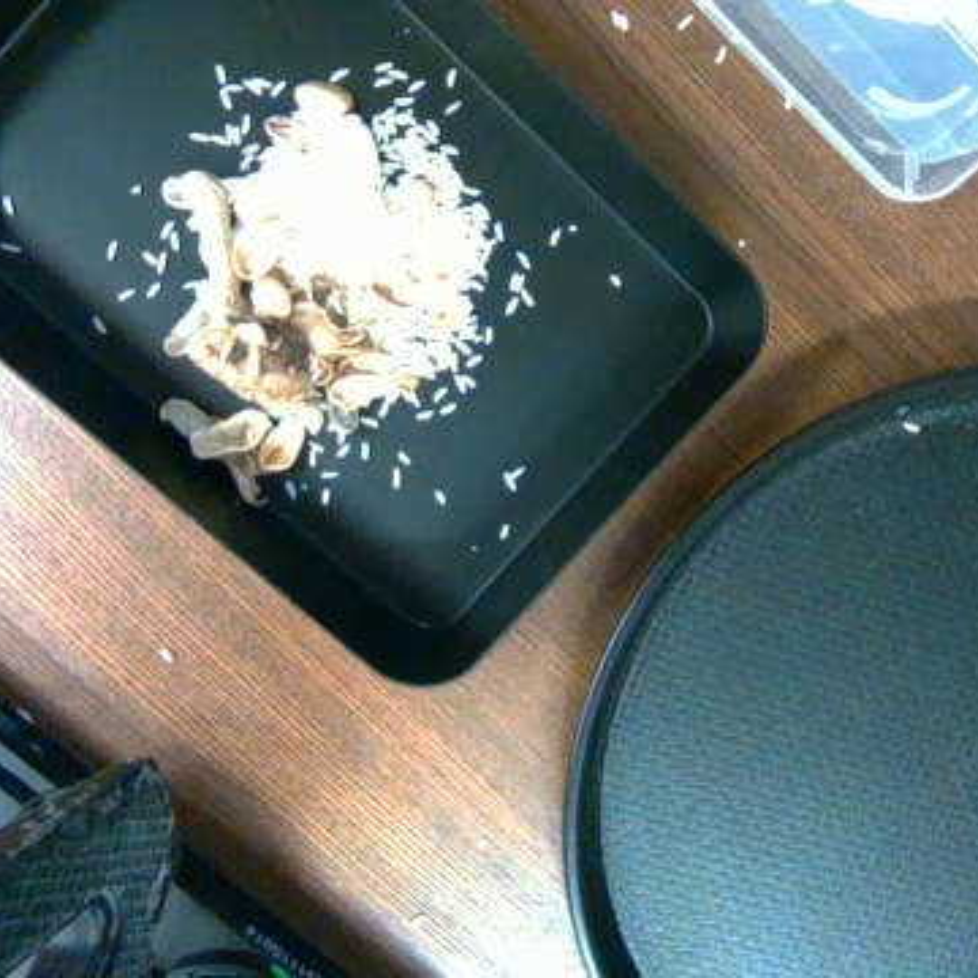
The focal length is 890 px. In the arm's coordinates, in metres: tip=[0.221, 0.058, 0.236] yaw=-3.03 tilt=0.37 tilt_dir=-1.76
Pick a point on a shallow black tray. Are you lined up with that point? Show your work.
Shallow black tray: pixel (23, 99)
Where the gripper would land: (532, 508)
Error right in the picture ≈ -0.178 m
Error up in the picture ≈ 0.145 m
Picture right, in the arm's axes = (cos(yaw), sin(yaw)) = (cos(-3.03), sin(-3.03)) = (-0.994, -0.111)
Picture up, in the arm's axes = (-sin(yaw), cos(yaw)) = (0.111, -0.994)
Move = error right * picture right + error up * picture up = -0.178 * (-0.994, -0.111) + 0.145 * (0.111, -0.994) = (0.193, -0.124) m
Goal = tip + move = (0.221, 0.058) + (0.193, -0.124) = (0.414, -0.066) m
Length of the move = sqrt(0.193^2 + (-0.124)^2) = 0.229 m
Lined up (within 0.02 m)? 0.229 >= 0.02, so no
